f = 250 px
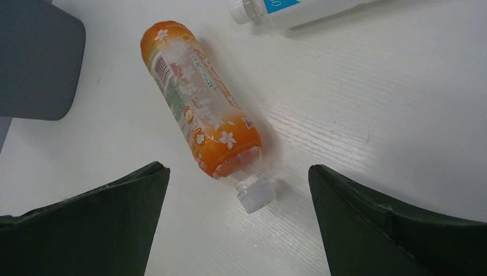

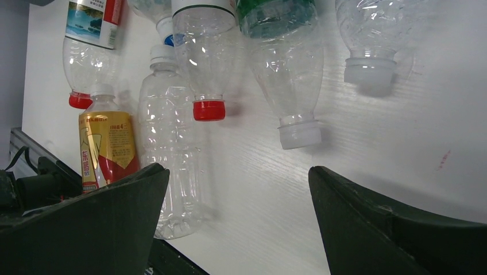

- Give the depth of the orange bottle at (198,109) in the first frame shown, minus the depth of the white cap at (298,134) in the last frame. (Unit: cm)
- 3 centimetres
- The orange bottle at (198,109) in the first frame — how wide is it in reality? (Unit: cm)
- approx. 6 centimetres
